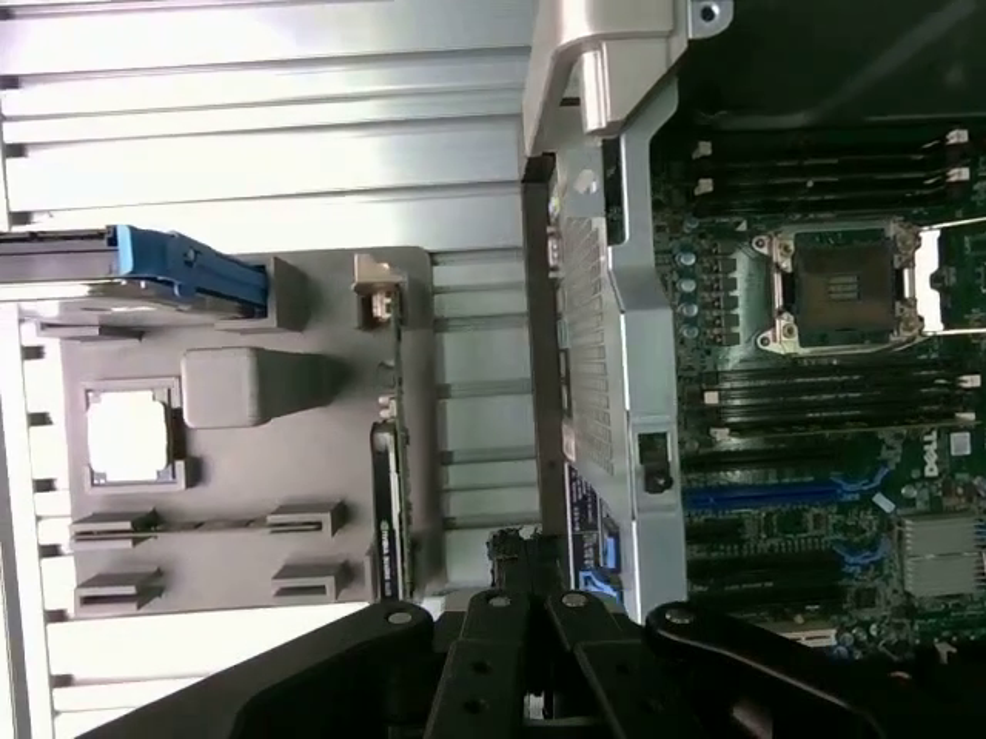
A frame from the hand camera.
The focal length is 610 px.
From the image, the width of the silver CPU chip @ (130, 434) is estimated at 5 cm.
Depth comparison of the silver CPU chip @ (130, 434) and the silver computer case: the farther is the silver CPU chip.
